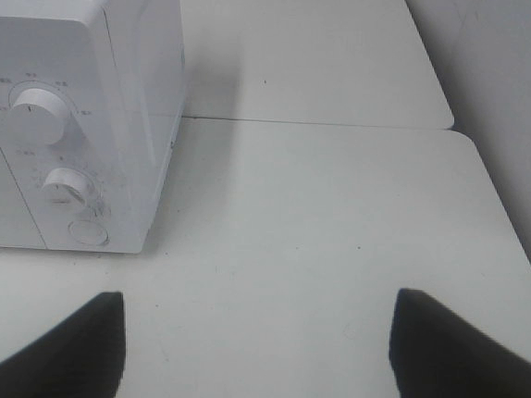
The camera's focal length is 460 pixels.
Operator: For alignment with the round button located at 40,117, is a rightward move of the end effector required?
Robot: No.
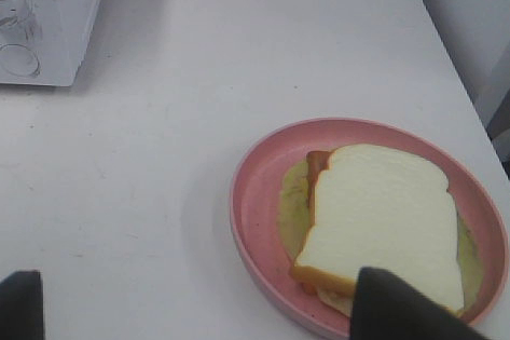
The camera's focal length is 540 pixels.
Operator: For alignment with the pink plate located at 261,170, is a rightward move of the end effector required?
Robot: Yes.
